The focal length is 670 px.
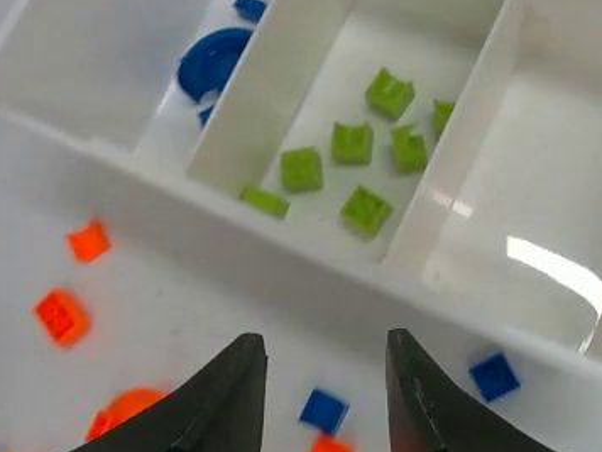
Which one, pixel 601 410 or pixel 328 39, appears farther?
pixel 328 39

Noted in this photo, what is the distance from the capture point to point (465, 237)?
0.284m

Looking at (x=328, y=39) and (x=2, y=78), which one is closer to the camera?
(x=2, y=78)

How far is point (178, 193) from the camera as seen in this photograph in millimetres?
226

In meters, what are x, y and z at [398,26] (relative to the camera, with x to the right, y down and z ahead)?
(0.046, -0.094, 0.317)

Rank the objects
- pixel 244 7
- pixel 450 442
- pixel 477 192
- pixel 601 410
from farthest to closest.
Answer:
pixel 244 7, pixel 477 192, pixel 601 410, pixel 450 442

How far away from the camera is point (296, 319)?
30.2 centimetres

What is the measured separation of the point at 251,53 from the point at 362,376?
0.142m

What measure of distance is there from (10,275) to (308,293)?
16.1cm

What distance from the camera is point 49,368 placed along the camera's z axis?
1.092 feet

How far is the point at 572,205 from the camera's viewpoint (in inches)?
10.81

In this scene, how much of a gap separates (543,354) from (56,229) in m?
0.262

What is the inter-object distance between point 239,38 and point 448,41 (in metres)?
0.096

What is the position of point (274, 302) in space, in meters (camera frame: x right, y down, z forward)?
(-0.012, 0.035, 0.308)

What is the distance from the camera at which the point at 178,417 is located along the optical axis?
0.095m

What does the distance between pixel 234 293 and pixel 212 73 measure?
4.17 inches

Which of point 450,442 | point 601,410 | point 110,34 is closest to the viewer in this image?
point 450,442

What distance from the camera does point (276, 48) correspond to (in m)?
0.281

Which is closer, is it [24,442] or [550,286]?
[550,286]

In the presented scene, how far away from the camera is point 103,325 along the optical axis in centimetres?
33.0

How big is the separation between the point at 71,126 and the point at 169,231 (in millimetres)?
66

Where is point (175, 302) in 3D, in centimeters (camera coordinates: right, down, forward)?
(-6.0, 3.7, 32.2)

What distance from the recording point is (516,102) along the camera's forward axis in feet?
0.963
